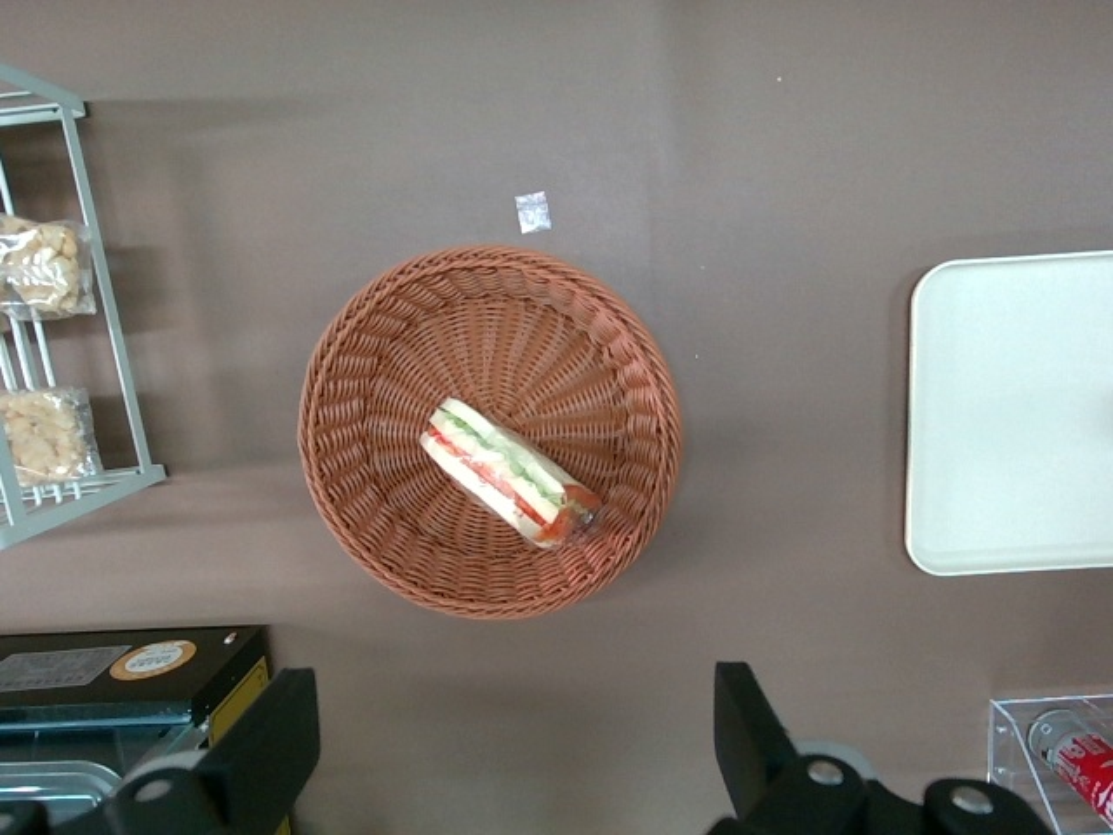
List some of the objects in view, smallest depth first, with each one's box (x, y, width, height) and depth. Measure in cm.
wrapped sandwich: [421, 398, 181, 150]; 46.1 cm
clear packaged food bag: [0, 214, 96, 106]; 46.7 cm
clear plastic container: [0, 760, 122, 66]; 47.3 cm
clear packaged food bag: [0, 388, 101, 99]; 47.7 cm
black cardboard box: [0, 625, 270, 198]; 49.1 cm
white metal rack: [0, 64, 165, 484]; 53.1 cm
small silver square sticker: [515, 191, 36, 44]; 54.1 cm
brown wicker basket: [299, 245, 383, 374]; 54.8 cm
white tray: [906, 252, 207, 322]; 55.4 cm
clear acrylic box: [988, 692, 125, 143]; 60.7 cm

